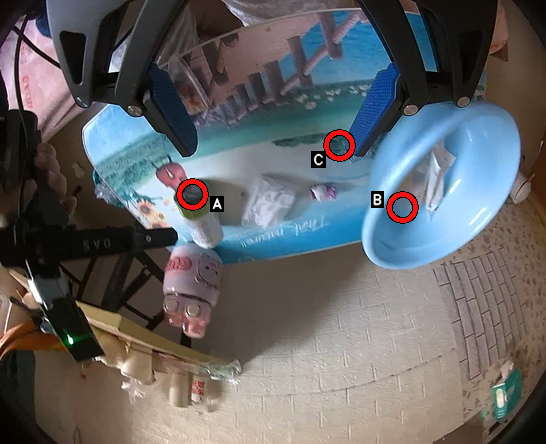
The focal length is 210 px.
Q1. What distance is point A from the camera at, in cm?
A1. Its depth is about 23.7 cm.

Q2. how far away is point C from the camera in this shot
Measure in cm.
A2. Roughly 22.6 cm.

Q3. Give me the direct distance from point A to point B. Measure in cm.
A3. Estimated: 26.6 cm.

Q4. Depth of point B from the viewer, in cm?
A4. Close to 24.0 cm.

